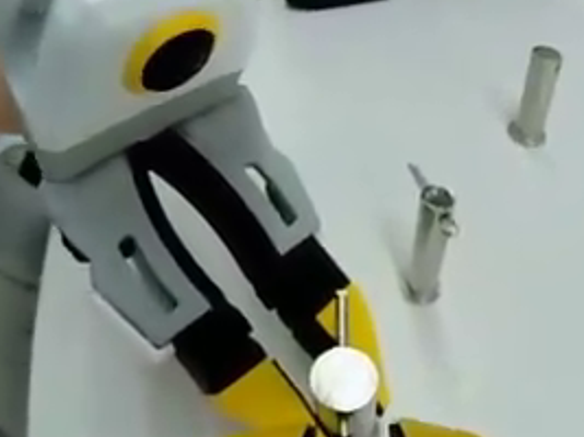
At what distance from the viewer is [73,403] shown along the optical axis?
0.19 metres

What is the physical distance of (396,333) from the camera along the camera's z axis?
199 millimetres

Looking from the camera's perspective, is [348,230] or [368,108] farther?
[368,108]

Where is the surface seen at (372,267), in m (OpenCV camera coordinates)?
(0.040, 0.024, 0.225)

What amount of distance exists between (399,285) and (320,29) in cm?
28.6

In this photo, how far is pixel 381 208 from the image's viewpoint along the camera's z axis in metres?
0.25

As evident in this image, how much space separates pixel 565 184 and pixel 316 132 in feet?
0.54

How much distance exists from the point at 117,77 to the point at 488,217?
0.667 ft

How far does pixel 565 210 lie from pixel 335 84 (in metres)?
0.19

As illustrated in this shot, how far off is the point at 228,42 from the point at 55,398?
181 mm

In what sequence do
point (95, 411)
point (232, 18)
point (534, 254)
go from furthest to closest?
point (534, 254) > point (95, 411) > point (232, 18)

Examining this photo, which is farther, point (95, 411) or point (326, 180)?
point (326, 180)

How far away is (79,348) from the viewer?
0.691 feet

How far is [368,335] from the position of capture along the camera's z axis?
0.16 m

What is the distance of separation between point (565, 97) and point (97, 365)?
14.36 inches

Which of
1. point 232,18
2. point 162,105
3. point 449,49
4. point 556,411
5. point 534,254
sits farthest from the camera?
point 449,49

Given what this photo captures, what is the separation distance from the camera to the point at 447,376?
182 millimetres

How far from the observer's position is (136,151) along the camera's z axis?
14.6 cm

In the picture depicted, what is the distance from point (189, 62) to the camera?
11.5 centimetres

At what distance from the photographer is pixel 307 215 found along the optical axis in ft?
0.54

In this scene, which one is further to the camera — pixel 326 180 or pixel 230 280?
pixel 326 180

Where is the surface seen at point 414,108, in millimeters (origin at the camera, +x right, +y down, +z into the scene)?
(85, -78, 310)

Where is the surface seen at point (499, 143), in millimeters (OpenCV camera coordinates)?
(134, -50, 277)
